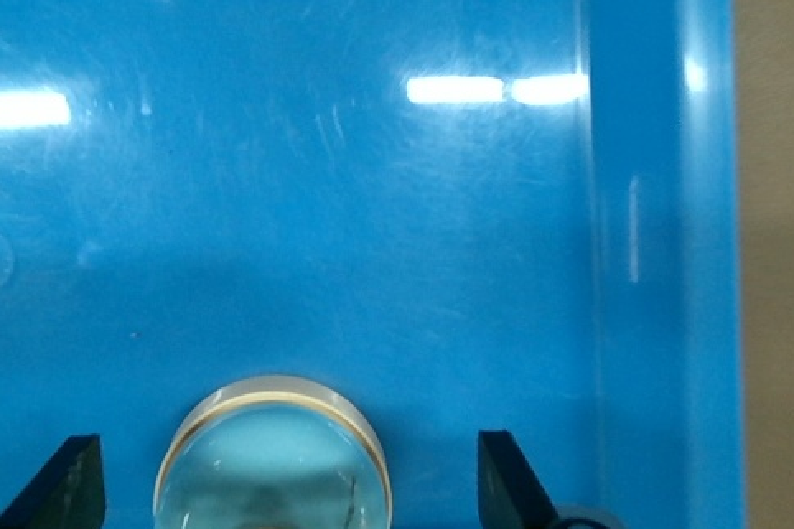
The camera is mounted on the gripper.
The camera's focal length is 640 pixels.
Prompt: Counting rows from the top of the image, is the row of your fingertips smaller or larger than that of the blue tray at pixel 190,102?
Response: The row number is larger for the fingertips.

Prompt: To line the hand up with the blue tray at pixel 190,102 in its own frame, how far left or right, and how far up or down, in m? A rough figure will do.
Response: In gripper coordinates, pointing the fingers straight at the blue tray at pixel 190,102 calls for a shift of 0.03 meters to the left and 0.09 meters up.

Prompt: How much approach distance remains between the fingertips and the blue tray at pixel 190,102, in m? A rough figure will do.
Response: The forward distance from the fingertips along the gripper's axis to the blue tray at pixel 190,102 is 0.02 meters.

